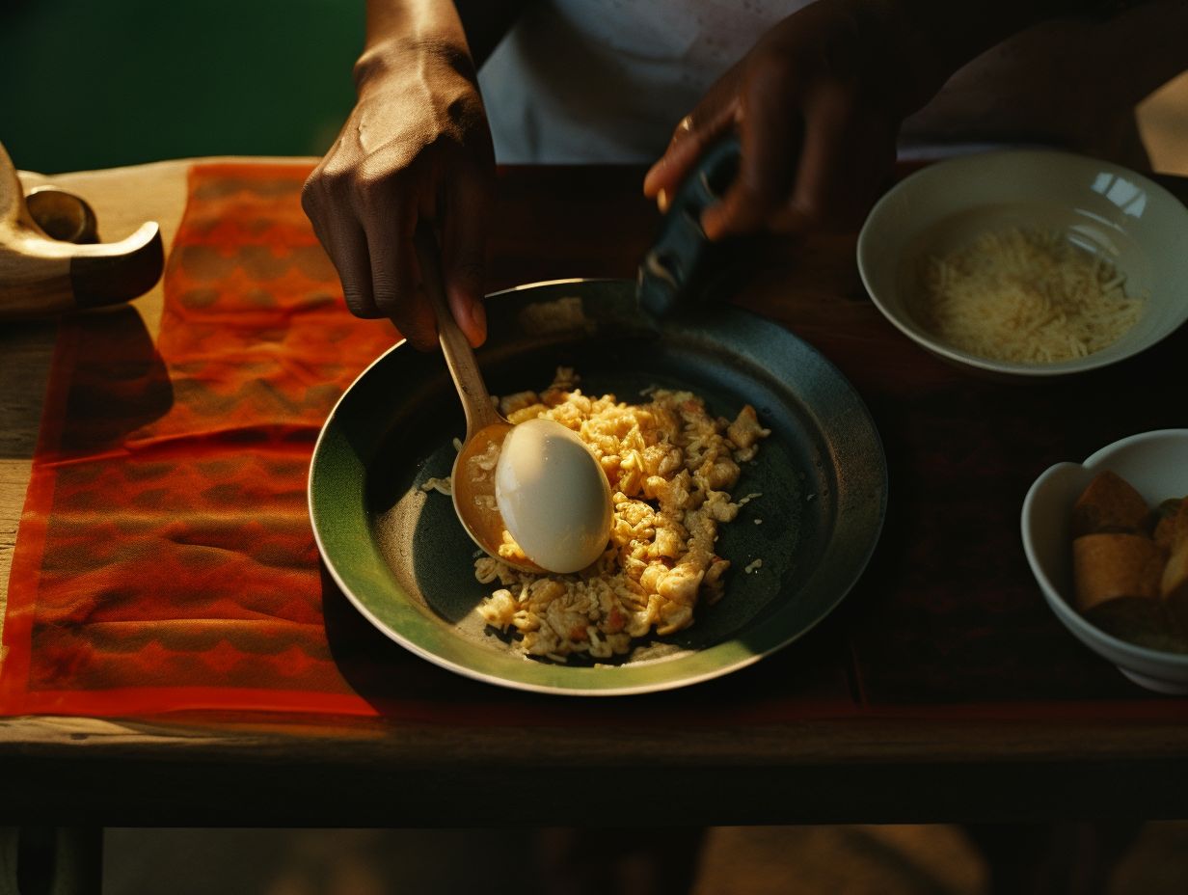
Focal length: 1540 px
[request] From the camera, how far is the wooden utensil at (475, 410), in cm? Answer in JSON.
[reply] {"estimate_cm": 65.7}
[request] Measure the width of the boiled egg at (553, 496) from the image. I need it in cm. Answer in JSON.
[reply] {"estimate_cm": 4.4}
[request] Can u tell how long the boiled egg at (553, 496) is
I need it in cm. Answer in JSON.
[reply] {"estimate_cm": 6.3}
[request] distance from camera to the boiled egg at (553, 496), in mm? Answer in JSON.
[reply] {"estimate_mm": 607}
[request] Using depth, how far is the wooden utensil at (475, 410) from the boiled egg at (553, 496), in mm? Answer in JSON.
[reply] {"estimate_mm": 70}
